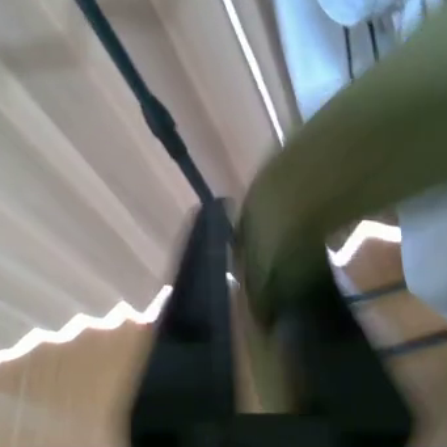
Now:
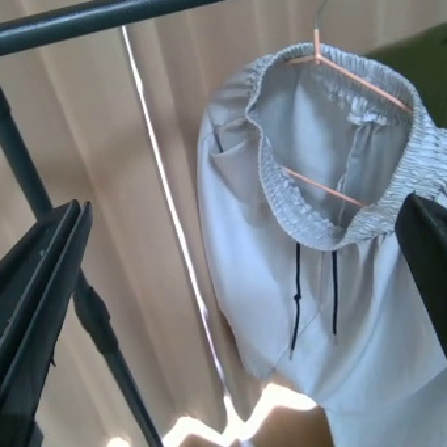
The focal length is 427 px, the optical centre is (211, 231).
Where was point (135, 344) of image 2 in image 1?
[223, 176]
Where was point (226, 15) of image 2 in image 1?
out of view
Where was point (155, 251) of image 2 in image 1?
[227, 78]
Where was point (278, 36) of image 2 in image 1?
out of view
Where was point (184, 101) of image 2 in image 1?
out of view
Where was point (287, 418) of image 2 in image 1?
[381, 249]
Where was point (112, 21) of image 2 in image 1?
out of view
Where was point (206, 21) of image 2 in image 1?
out of view
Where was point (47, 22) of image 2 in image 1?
out of view
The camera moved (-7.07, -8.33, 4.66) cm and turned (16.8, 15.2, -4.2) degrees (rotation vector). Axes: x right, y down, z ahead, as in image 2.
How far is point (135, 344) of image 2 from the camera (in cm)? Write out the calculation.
Match in image 1: (223, 176)
Lens distortion: small
Without the rotation = (223, 176) rotated by (-16.8, -15.2, 4.2) degrees = (106, 300)
Disparity in y = 300 - 344 = -44 px
Pixels from centre = 300 - 231 = 69 px
Depth = (focal length * move down - pixels from centre * move ahead) / disparity = (427 * (-8.33) - 69 * 4.66) / (-44) = (-3556.91 - 321.54) / (-44) = -3878.45 / (-44) = 88.1 cm
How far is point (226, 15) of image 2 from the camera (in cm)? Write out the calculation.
Match in image 1: out of view, so can't triangulate
Depth ≈ 55.5 cm
